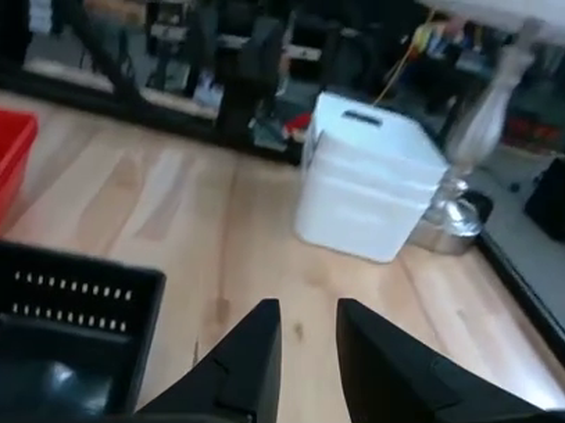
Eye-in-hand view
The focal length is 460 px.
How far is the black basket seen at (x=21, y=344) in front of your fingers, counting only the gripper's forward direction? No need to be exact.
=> 14 centimeters
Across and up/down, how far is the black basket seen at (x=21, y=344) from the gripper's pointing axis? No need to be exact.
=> 17 centimeters to the left / 10 centimeters down
